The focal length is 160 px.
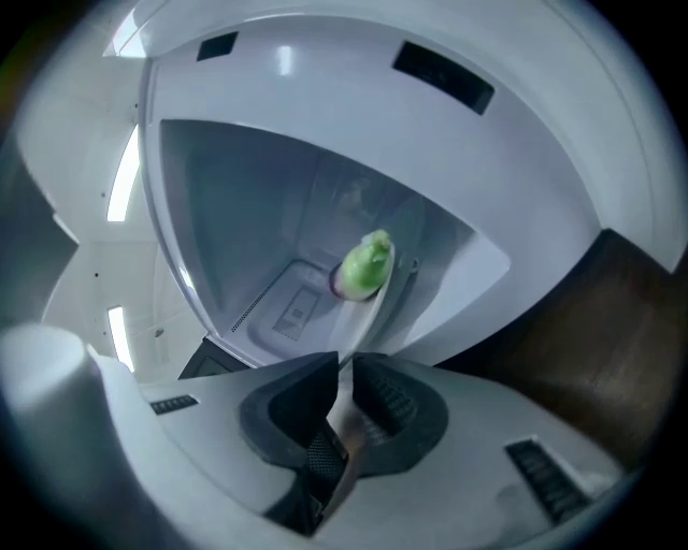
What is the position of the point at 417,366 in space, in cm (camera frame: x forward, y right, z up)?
(7.5, 3.8, -5.0)

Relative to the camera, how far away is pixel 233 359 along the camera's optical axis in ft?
0.636

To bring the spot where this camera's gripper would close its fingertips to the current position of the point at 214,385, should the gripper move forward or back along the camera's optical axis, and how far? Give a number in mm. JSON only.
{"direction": "back", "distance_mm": 58}

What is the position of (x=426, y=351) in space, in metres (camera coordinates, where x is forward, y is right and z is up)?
(0.088, 0.049, -0.049)

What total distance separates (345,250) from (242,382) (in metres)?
0.321

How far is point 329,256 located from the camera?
0.372 meters

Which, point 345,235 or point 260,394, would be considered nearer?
point 260,394

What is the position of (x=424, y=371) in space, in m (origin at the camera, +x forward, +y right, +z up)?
(0.069, 0.039, -0.049)

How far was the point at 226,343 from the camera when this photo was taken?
0.647ft

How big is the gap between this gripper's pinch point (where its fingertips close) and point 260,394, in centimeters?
6.1

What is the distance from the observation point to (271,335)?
233 mm

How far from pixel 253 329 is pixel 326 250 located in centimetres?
22.1

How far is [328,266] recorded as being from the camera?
0.378m

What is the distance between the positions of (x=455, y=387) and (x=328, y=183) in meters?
0.314

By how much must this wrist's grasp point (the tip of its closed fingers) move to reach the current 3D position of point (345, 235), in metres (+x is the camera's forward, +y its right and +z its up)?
(0.230, 0.006, 0.130)

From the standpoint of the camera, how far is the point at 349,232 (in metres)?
0.330

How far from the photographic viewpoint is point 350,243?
1.133 feet

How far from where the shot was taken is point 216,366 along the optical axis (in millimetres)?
181

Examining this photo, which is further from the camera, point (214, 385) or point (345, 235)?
point (345, 235)

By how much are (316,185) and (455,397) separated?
32.1 centimetres

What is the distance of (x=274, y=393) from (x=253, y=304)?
8.85 inches

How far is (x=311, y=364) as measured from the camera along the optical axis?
0.260ft

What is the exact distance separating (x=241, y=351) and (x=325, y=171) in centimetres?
32.0
